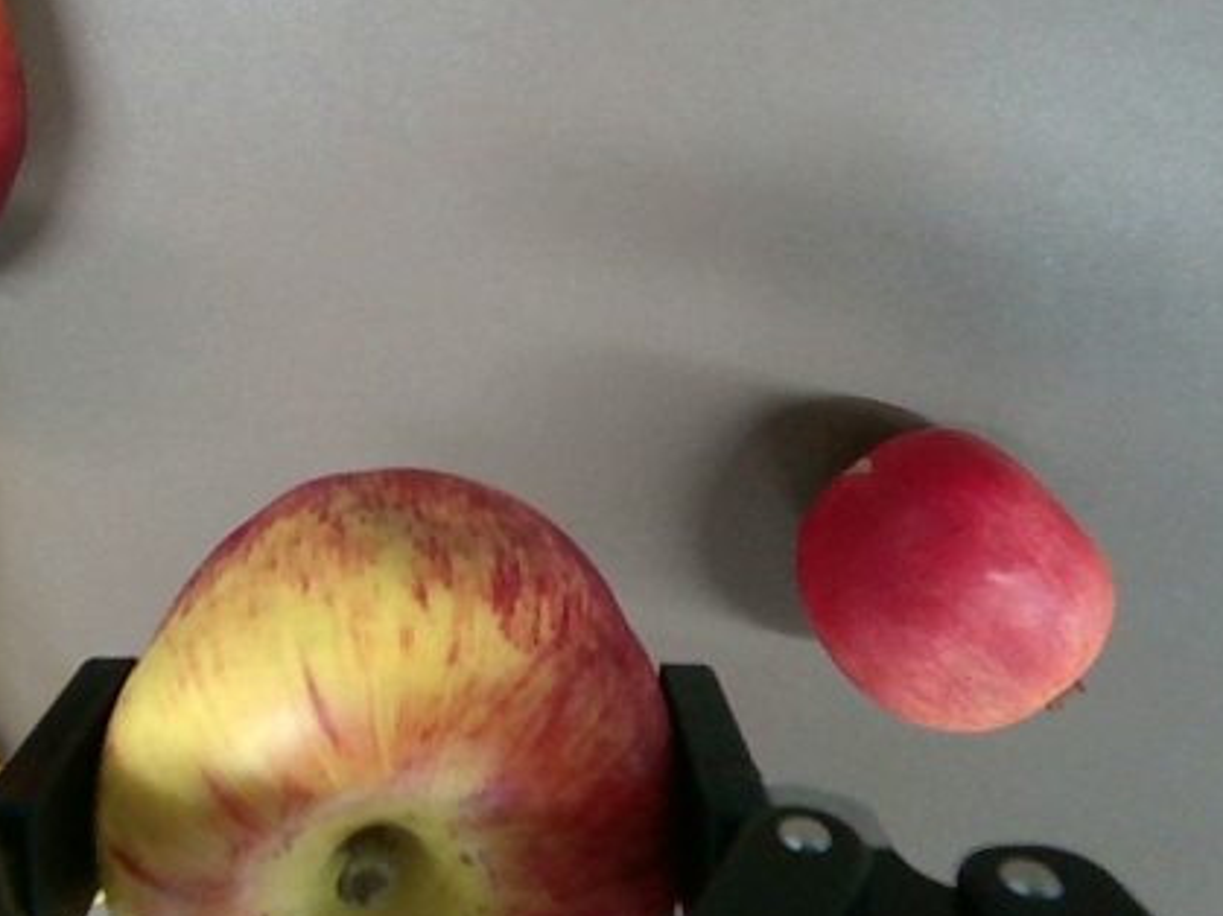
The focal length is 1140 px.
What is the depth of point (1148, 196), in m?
0.320
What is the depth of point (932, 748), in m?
0.362
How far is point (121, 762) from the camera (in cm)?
12.3
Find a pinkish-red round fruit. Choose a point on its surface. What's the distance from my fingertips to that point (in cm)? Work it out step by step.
Where the fingertips would meet: at (396, 743), depth ≈ 16.4 cm
Pinkish-red round fruit: at (955, 587), depth ≈ 27.6 cm
Ahead = object depth − fingertip depth = 27.6 − 16.4 = 11.2 cm
Right of the fingertips ≈ 13.0 cm
Down from the fingertips ≈ 0.4 cm
Straight-line distance = √(ahead² + right² + down²) = √(11.2² + 13.0² + 0.4²) = 17.2 cm
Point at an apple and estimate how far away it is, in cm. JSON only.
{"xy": [383, 783], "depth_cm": 11.4}
